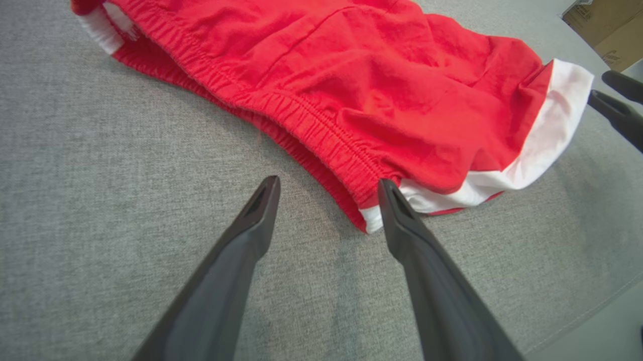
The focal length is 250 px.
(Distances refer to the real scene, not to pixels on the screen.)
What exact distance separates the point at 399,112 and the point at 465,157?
0.04 metres

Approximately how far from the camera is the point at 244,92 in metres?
0.13

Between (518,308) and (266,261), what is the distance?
16.5 cm

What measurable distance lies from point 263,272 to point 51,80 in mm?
149

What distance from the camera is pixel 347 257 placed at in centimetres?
12.8

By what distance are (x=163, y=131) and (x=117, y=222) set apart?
0.05 meters

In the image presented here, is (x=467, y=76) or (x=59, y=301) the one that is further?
(x=467, y=76)

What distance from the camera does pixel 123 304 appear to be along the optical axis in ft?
0.32

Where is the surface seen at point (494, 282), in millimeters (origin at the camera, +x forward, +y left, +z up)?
(150, -109, -69)

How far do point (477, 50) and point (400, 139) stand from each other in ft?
0.49

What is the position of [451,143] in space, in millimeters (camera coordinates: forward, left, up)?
(125, -67, 15)

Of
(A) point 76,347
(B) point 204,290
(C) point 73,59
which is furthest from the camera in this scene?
(C) point 73,59

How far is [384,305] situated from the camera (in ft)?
0.41

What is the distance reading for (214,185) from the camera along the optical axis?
0.12 meters

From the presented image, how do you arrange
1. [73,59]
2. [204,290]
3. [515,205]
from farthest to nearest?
[515,205] > [73,59] > [204,290]

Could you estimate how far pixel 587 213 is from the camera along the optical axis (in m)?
0.20

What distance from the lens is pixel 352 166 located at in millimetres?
117

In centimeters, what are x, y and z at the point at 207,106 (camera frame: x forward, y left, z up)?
(13.7, 6.3, 3.7)

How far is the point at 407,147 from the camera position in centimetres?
12.5

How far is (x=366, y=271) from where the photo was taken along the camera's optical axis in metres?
0.13

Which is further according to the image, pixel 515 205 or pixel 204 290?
pixel 515 205

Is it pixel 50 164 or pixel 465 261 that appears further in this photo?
pixel 465 261

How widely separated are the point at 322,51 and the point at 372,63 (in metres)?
0.03
